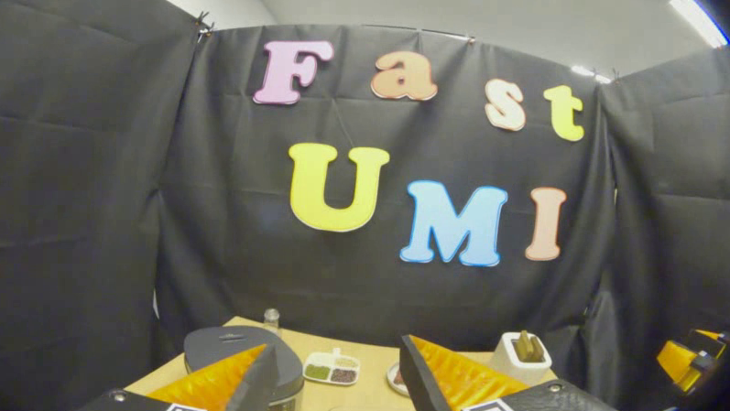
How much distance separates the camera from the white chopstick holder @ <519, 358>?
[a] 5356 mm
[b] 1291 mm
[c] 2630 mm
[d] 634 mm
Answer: d
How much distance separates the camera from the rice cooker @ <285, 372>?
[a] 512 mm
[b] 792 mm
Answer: a
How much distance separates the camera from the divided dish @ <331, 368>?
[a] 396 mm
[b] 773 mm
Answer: b
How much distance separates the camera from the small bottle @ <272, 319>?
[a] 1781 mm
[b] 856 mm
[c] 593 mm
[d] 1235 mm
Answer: b
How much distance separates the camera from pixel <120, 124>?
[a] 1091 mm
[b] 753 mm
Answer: b
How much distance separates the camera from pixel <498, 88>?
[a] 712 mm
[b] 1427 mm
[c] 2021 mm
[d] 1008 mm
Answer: d
